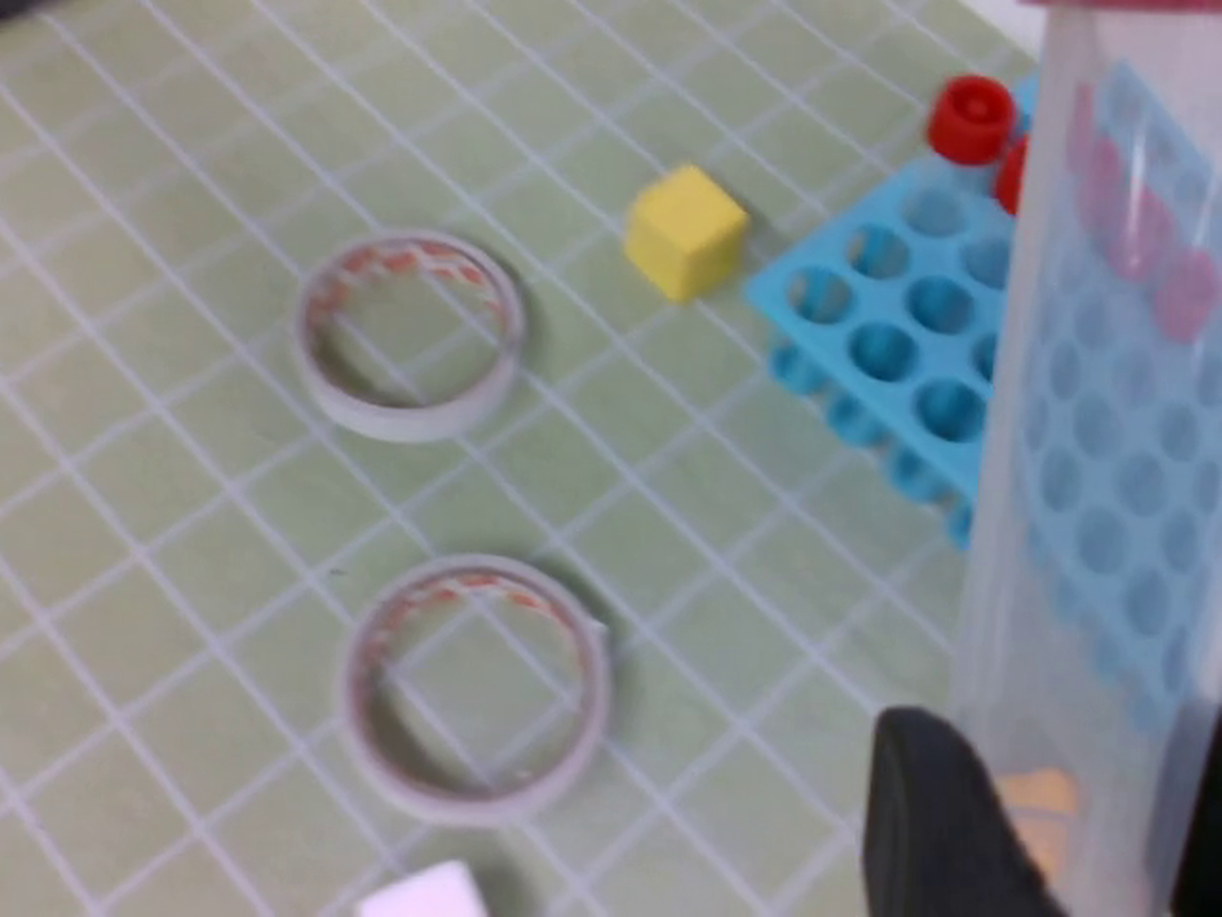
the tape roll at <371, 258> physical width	89 millimetres.
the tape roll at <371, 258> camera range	478 millimetres.
